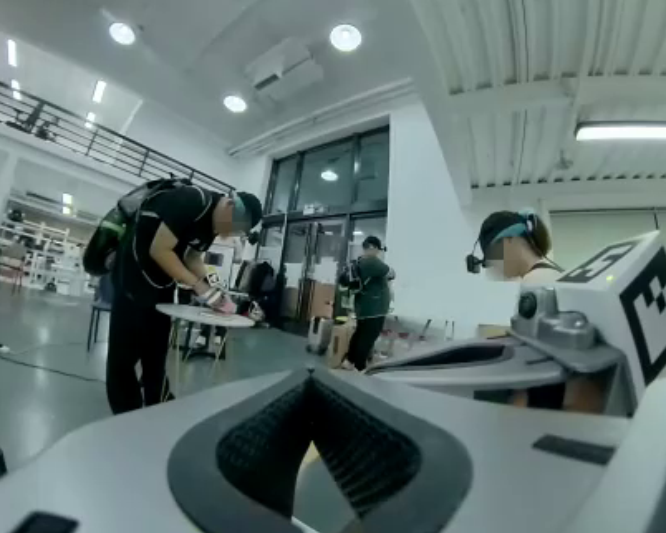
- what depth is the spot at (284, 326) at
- 472.0 centimeters
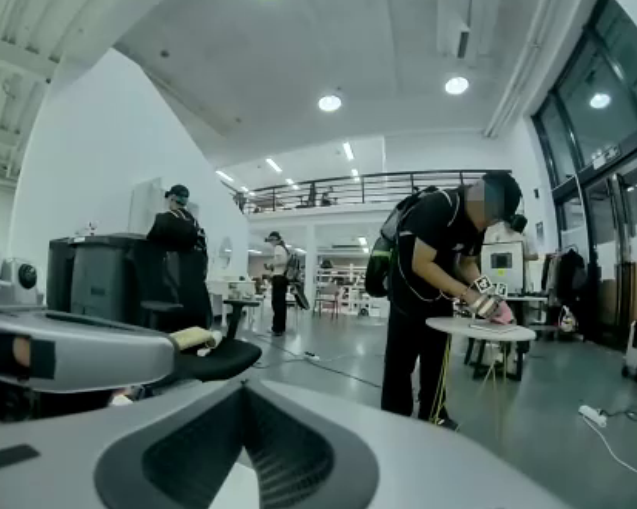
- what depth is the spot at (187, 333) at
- 97.0 centimeters
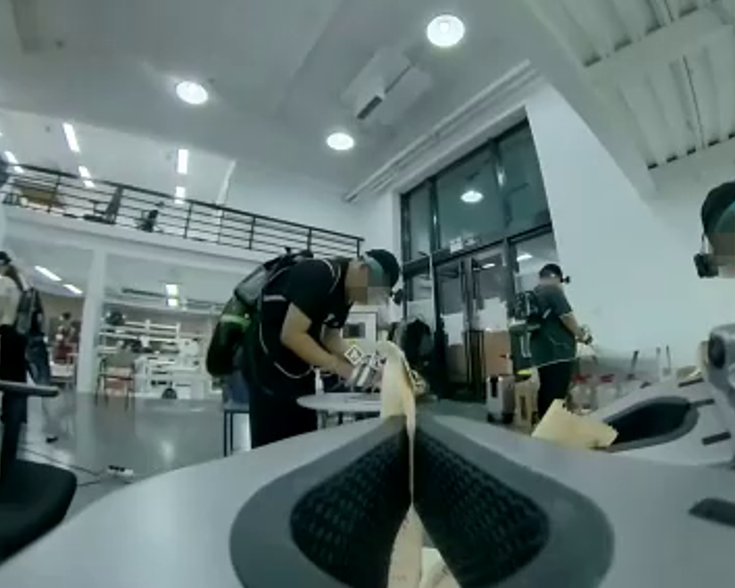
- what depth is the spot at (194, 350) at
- 563.9 centimeters
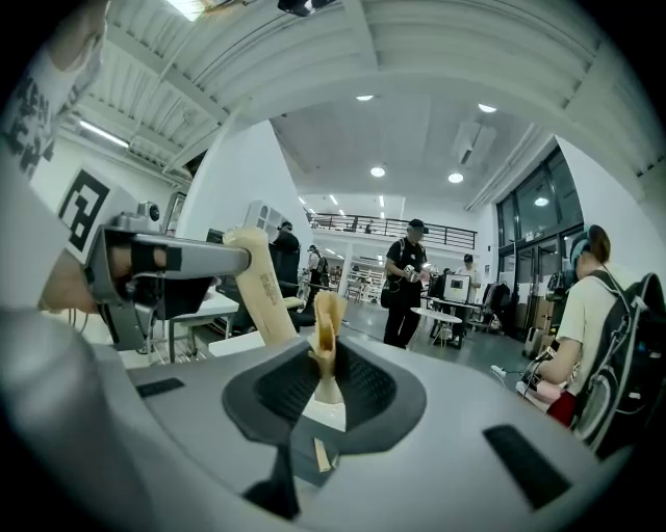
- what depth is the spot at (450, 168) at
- 431.4 centimeters
